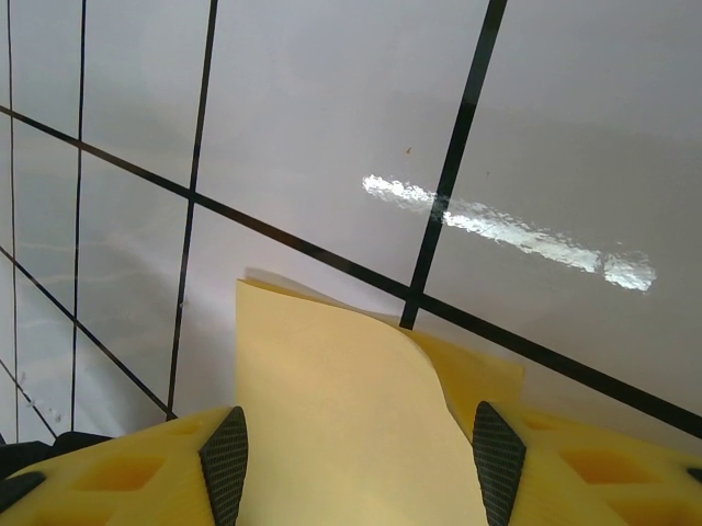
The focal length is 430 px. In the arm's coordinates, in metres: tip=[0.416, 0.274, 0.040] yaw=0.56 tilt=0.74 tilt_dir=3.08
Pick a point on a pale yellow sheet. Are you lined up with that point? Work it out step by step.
Pale yellow sheet: pixel (357, 443)
Spot straight below the gripper: (418, 392)
Offset right in the image ≈ -0.021 m
Offset up in the image ≈ -0.020 m
Image right, in the arm's axes = (cos(yaw), sin(yaw)) = (cos(0.56), sin(0.56)) = (0.847, 0.531)
Image up, in the arm's axes = (-sin(yaw), cos(yaw)) = (-0.531, 0.847)
Move = offset right × image right + offset up × image up = -0.021 × (0.847, 0.531) + (-0.020) × (-0.531, 0.847) = (-0.007, -0.028) m
Target = tip + move = (0.416, 0.274) + (-0.007, -0.028) = (0.409, 0.246) m
Distance to move = √((-0.007)² + (-0.028)²) = 0.029 m
Lined up (within 0.02 m)? 0.029 ≥ 0.02, so no
